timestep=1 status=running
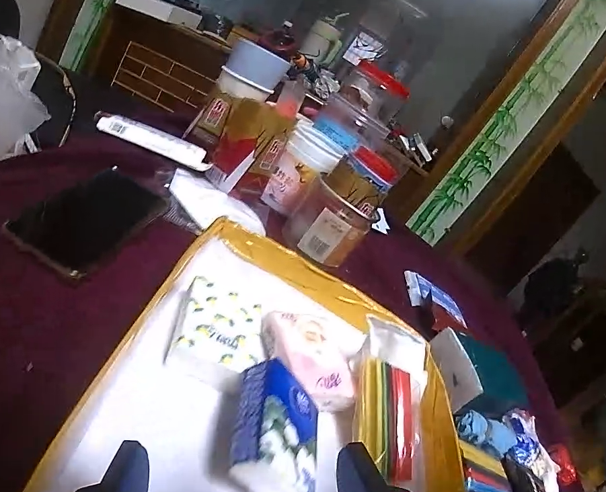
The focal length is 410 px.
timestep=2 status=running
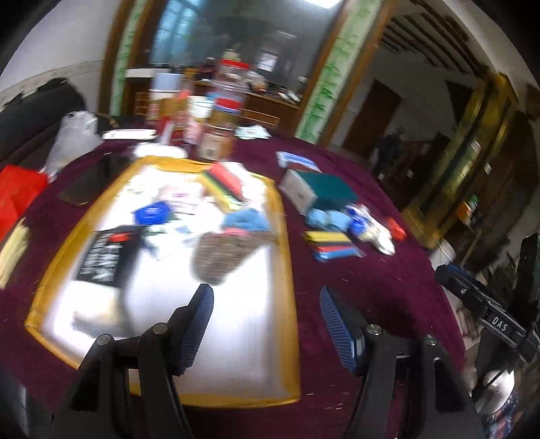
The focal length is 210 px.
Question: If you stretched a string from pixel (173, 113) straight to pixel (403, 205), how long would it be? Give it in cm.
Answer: 293.3

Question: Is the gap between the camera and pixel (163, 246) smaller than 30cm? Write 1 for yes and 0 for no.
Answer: 1

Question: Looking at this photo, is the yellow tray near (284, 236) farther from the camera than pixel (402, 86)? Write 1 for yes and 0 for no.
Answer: 0

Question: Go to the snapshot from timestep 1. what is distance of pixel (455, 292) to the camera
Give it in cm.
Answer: 74.2

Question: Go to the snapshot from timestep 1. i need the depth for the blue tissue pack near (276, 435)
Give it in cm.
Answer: 17.8

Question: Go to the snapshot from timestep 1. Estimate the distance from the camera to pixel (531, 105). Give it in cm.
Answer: 131.0

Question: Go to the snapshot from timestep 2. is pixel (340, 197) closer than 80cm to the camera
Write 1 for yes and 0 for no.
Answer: 1

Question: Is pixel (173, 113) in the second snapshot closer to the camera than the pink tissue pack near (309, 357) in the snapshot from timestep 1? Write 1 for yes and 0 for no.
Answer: 0

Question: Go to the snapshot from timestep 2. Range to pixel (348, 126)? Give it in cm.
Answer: 406.4

